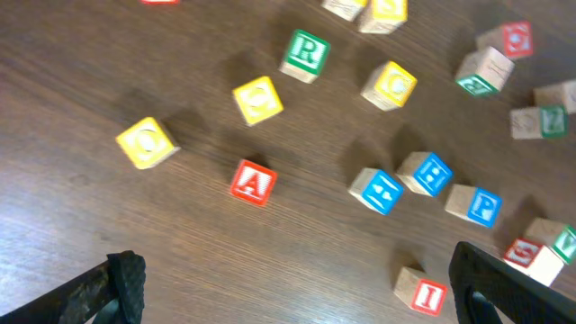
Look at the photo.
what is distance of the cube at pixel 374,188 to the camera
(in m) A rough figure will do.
0.26 m
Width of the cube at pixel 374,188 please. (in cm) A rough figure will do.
4 cm
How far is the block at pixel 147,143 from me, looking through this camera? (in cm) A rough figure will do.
22 cm
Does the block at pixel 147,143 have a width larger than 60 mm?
no
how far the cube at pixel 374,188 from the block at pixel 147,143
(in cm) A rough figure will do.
19 cm
